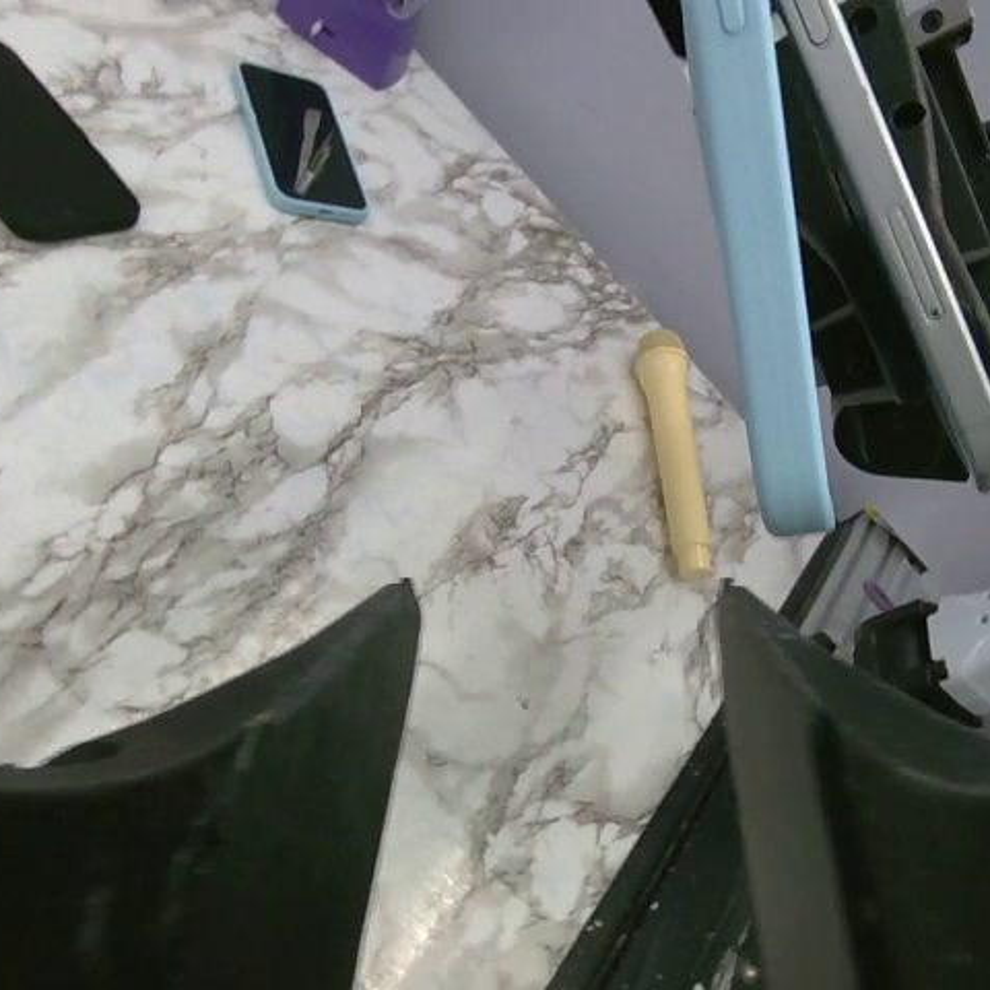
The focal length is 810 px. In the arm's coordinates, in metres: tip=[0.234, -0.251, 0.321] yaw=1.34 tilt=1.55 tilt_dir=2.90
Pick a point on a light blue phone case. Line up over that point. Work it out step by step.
Light blue phone case: at (731, 36)
Spot straight below the gripper: (196, 914)
Offset right in the image ≈ -0.023 m (as if seen from straight overhead; perspective puts the point's pixel right of the landing spot)
Offset up in the image ≈ 0.048 m
Image right, in the arm's axes = (cos(yaw), sin(yaw)) = (cos(1.34), sin(1.34)) = (0.229, 0.973)
Image up, in the arm's axes = (-sin(yaw), cos(yaw)) = (-0.973, 0.229)
Move = offset right × image right + offset up × image up = -0.023 × (0.229, 0.973) + 0.048 × (-0.973, 0.229) = (-0.052, -0.011) m
New position = tip + move = (0.234, -0.251) + (-0.052, -0.011) = (0.182, -0.262) m
Distance to move = √((-0.052)² + (-0.011)²) = 0.053 m
Lined up to begin with (within 0.02 m)? 0.053 ≥ 0.02, so no
